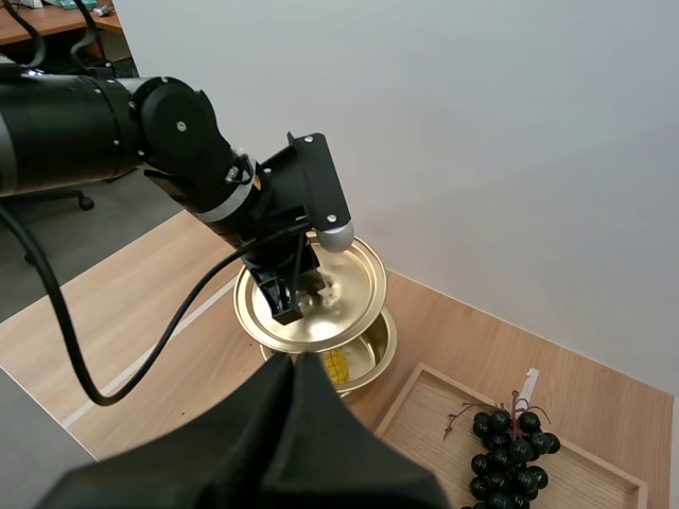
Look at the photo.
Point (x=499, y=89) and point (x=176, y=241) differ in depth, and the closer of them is point (x=499, y=89).
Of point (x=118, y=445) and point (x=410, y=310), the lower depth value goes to point (x=118, y=445).
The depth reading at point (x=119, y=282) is 65.6 cm.
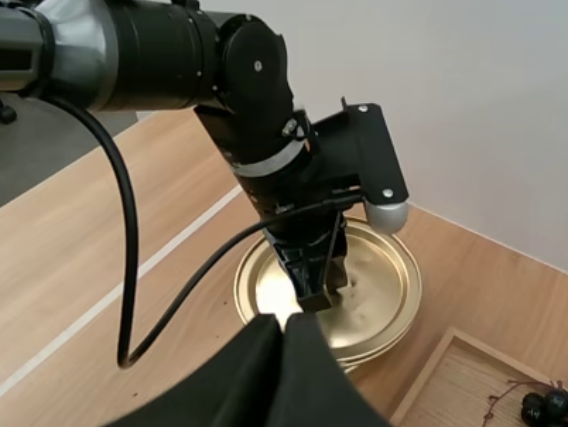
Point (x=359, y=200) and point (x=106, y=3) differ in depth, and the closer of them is point (x=106, y=3).
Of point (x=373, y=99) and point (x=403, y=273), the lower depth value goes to point (x=403, y=273).
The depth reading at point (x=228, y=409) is 7.4 cm.
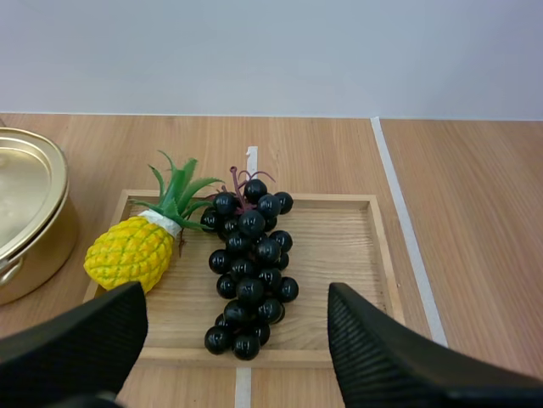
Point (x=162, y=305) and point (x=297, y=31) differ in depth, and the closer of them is point (x=162, y=305).
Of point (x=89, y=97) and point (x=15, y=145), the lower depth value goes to point (x=15, y=145).
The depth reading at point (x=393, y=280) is 28.3 cm.
